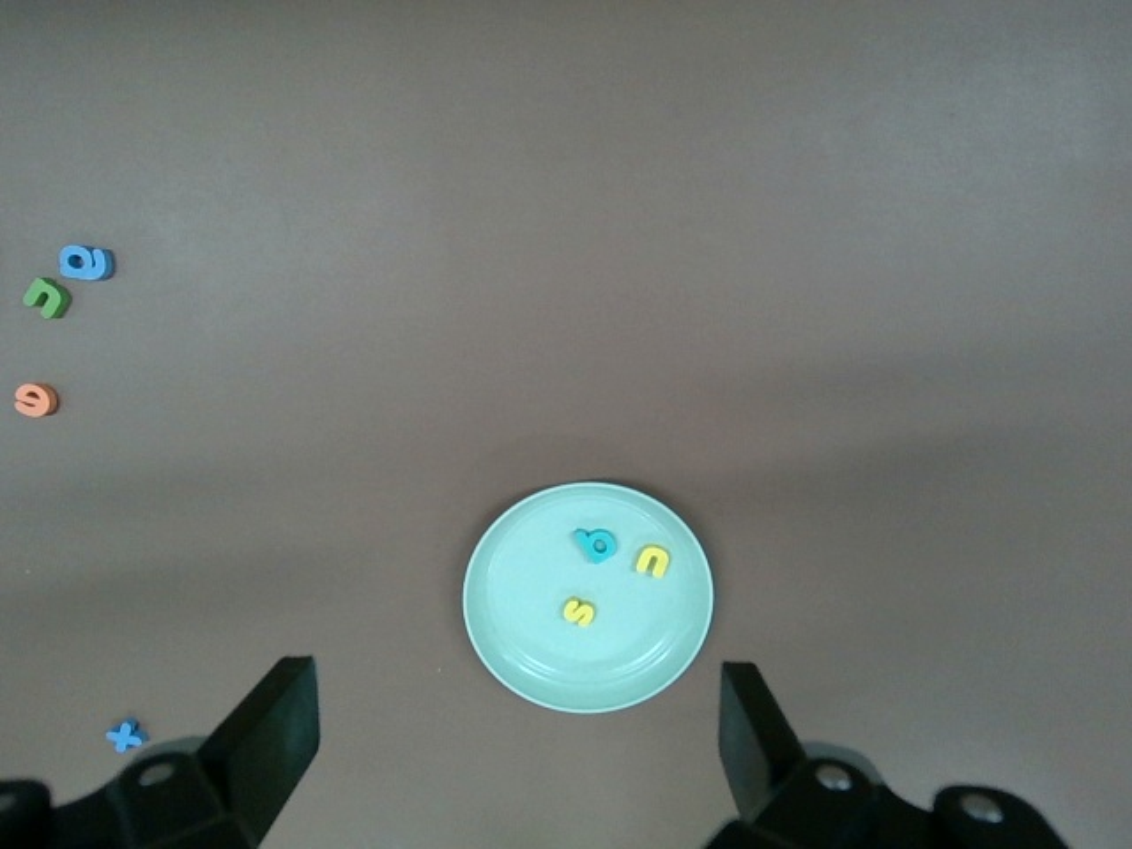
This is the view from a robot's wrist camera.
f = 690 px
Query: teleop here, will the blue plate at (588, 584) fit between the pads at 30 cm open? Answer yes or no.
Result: yes
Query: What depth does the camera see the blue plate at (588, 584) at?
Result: Estimated at 56.0 cm.
